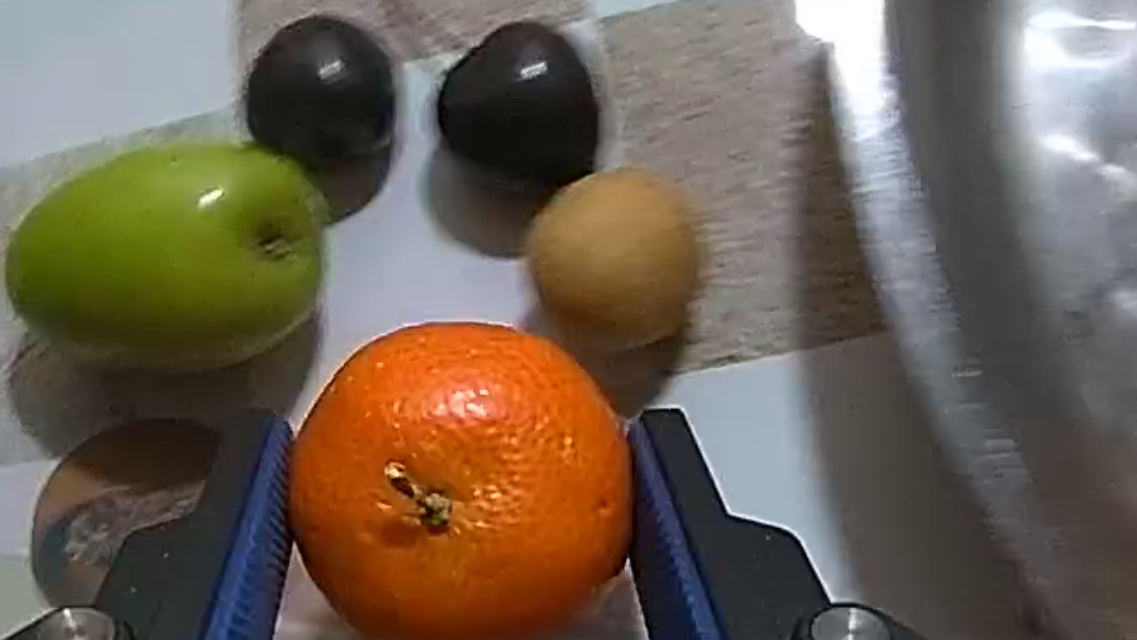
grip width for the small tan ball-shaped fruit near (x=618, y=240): 2.3 centimetres
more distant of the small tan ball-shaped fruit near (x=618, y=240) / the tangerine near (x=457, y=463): the small tan ball-shaped fruit
